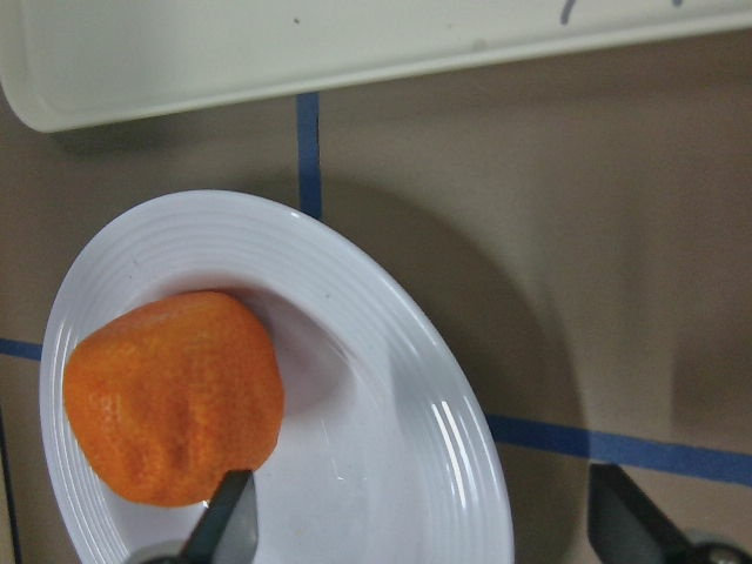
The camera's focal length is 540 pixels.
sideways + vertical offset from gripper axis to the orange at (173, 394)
left by 78 millimetres, then up by 22 millimetres

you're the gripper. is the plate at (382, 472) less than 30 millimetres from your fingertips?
no

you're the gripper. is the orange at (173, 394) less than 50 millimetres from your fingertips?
no

